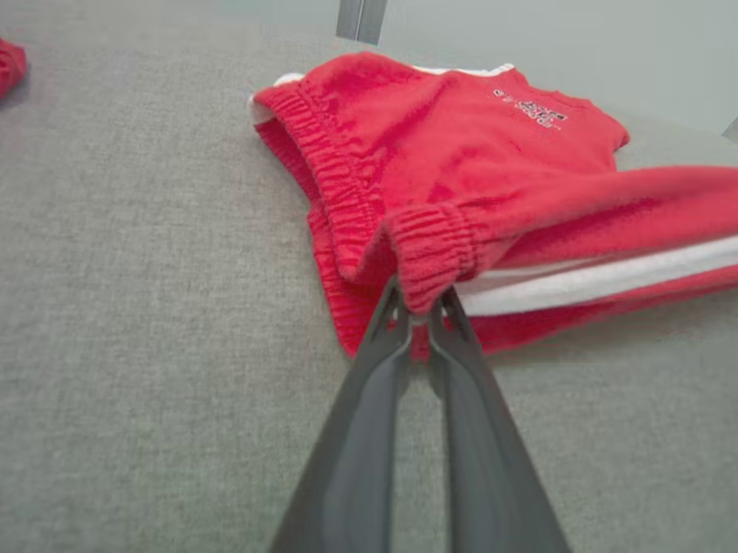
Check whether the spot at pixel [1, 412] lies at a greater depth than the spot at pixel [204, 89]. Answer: No.
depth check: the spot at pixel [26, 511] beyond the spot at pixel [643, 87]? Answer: No.
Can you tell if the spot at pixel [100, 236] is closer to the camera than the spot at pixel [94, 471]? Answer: No.
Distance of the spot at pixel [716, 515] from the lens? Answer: 13.8 cm.
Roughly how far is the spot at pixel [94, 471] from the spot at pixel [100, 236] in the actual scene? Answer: 8.4 cm.
